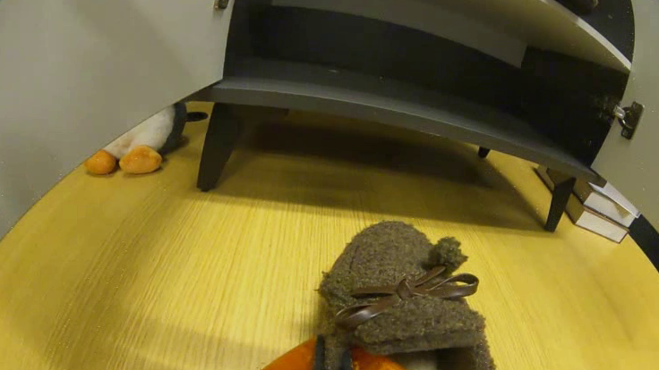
Query: Pixel (x=349, y=227) and pixel (x=511, y=189): which of them is farther from the lens?
(a) pixel (x=349, y=227)
(b) pixel (x=511, y=189)
Result: (b)
Query: Pixel (x=286, y=153) and pixel (x=560, y=336): which of them is farther from the lens?
(a) pixel (x=560, y=336)
(b) pixel (x=286, y=153)
Result: (b)
Query: Pixel (x=519, y=151) and pixel (x=139, y=284): which of them is farther from the lens?
(a) pixel (x=139, y=284)
(b) pixel (x=519, y=151)
Result: (b)
Query: Has pixel (x=184, y=46) got more than 90 millimetres of space between it and the camera?
(a) No
(b) Yes
Result: (b)
Query: distance pixel (x=184, y=46) and pixel (x=286, y=153)
(a) 135 millimetres
(b) 247 millimetres
Result: (b)
Query: distance pixel (x=349, y=227) and pixel (x=511, y=189)
(a) 349 millimetres
(b) 511 millimetres
(c) 238 millimetres
Result: (a)
